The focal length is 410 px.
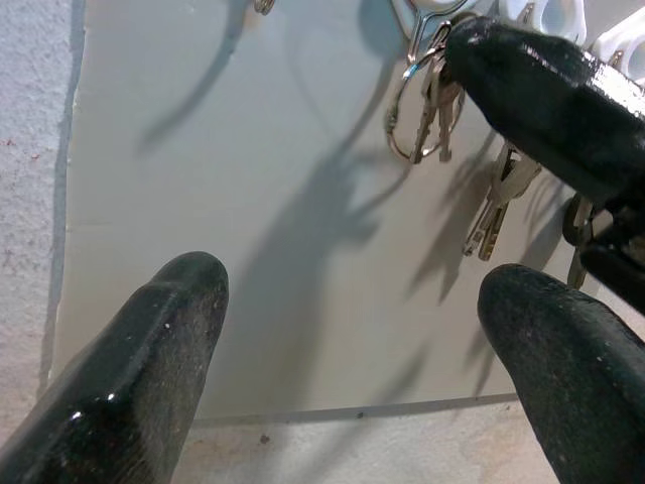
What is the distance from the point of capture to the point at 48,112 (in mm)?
123

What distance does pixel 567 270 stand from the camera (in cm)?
24.7

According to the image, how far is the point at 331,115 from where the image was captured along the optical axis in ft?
0.52

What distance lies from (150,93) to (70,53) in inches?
0.92

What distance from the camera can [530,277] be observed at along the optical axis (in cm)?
8.8

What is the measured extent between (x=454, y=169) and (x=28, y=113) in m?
0.16

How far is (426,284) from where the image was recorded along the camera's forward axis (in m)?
0.21

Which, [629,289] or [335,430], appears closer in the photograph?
[629,289]

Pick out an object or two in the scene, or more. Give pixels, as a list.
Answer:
- keys (430, 109)

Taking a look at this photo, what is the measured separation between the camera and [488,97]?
0.378 feet

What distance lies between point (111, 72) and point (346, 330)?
5.48 inches

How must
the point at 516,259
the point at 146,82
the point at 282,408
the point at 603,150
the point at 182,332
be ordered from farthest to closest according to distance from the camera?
1. the point at 516,259
2. the point at 282,408
3. the point at 146,82
4. the point at 603,150
5. the point at 182,332

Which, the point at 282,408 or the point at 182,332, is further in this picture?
the point at 282,408

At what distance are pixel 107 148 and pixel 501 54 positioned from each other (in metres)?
0.12

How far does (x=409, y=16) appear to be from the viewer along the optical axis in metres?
0.15

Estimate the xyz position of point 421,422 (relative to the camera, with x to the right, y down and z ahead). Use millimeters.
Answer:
(57, 107, 244)

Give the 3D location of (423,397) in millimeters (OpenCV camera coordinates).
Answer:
(57, 89, 236)

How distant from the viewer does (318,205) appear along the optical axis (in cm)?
16.7
